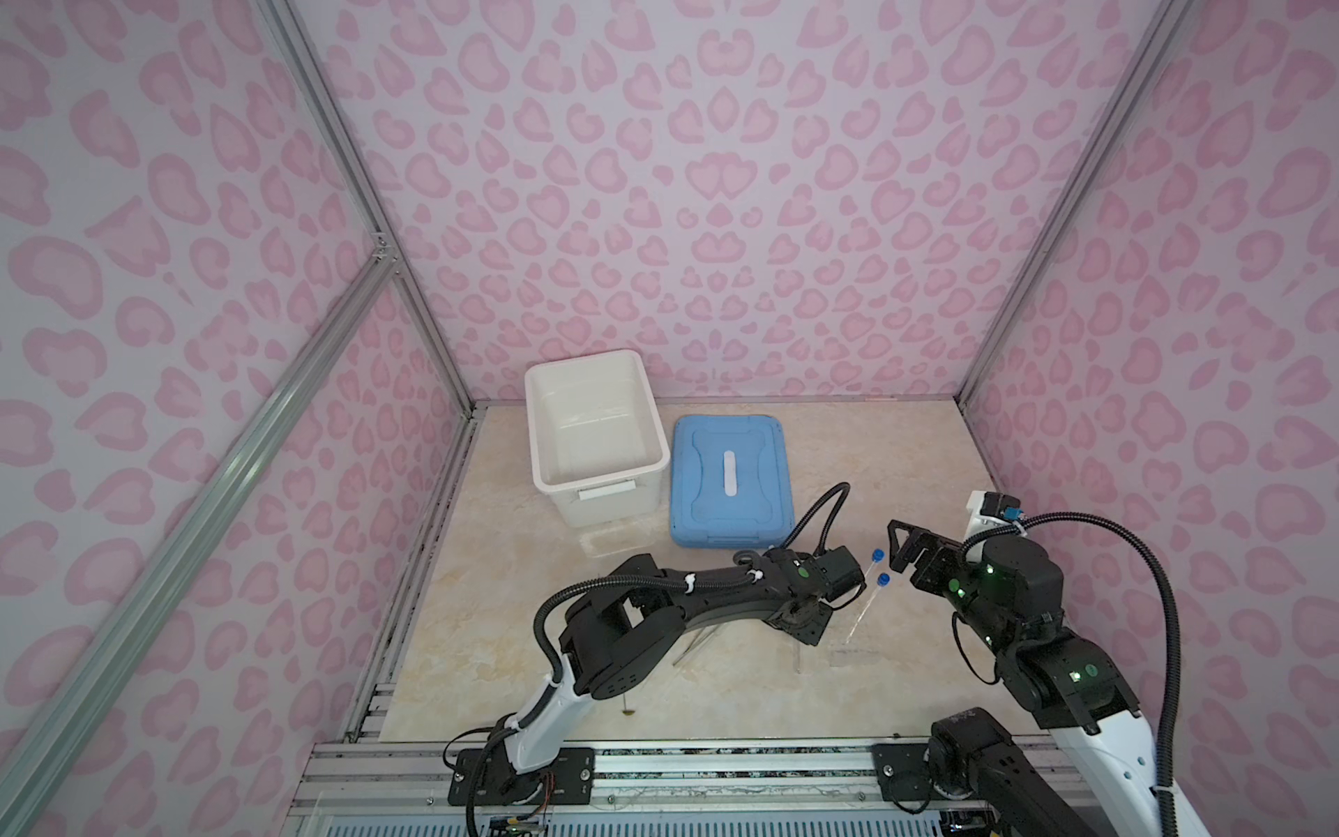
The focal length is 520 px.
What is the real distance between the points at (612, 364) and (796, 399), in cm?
44.9
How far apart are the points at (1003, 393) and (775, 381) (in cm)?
49.2
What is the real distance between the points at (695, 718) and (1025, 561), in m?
0.529
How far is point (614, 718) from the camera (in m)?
0.808
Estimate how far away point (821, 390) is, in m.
1.248
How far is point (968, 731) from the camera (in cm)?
66.0
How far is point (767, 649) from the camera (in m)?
0.866
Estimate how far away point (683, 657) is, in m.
0.856
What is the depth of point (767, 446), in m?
1.130
